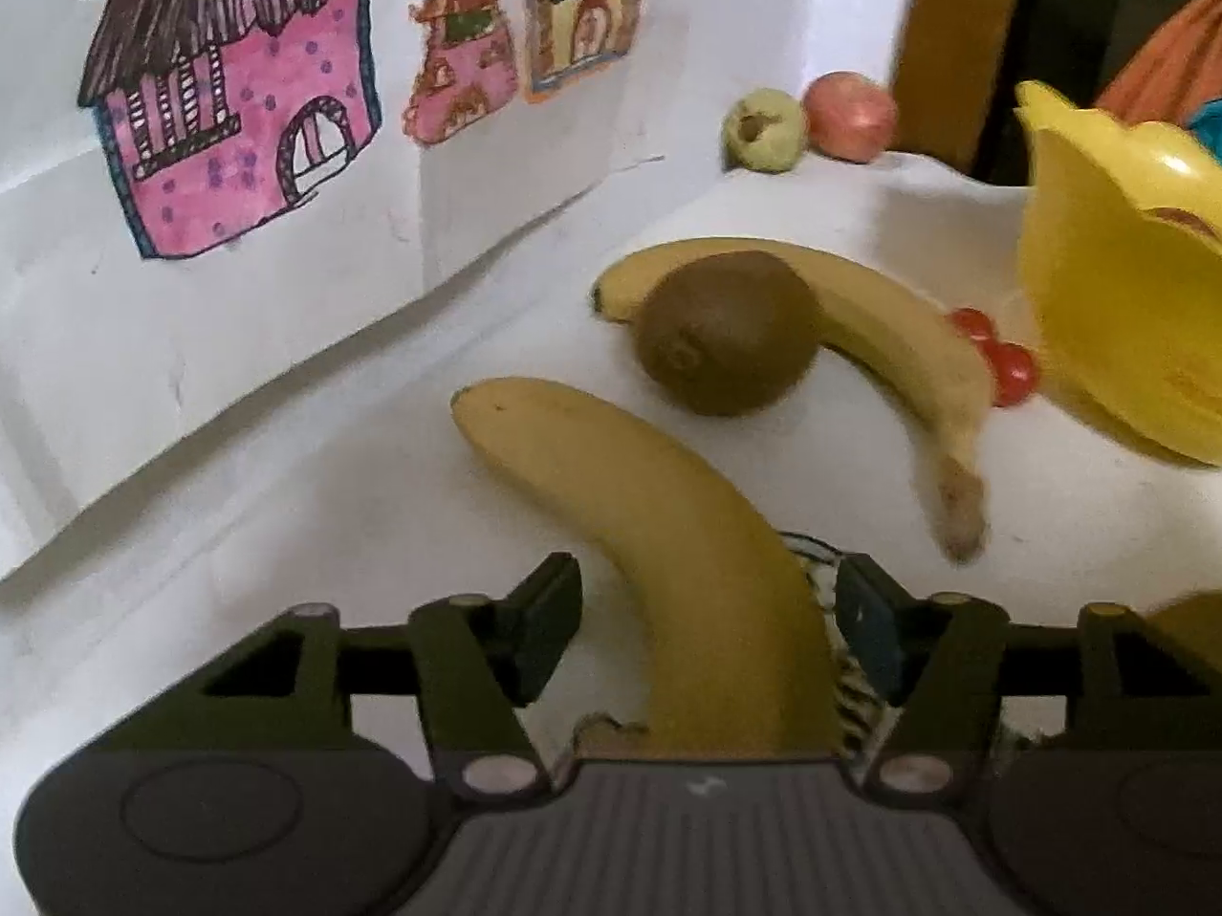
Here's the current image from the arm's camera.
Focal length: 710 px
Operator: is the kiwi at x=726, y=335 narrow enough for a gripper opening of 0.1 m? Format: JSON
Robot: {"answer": true}
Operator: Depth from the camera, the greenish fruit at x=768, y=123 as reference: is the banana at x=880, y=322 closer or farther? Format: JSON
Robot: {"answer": "closer"}
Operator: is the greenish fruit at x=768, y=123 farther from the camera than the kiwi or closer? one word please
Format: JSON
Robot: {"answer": "farther"}
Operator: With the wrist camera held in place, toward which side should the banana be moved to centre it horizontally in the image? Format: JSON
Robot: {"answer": "left"}
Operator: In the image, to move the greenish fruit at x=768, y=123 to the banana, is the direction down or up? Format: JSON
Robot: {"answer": "down"}
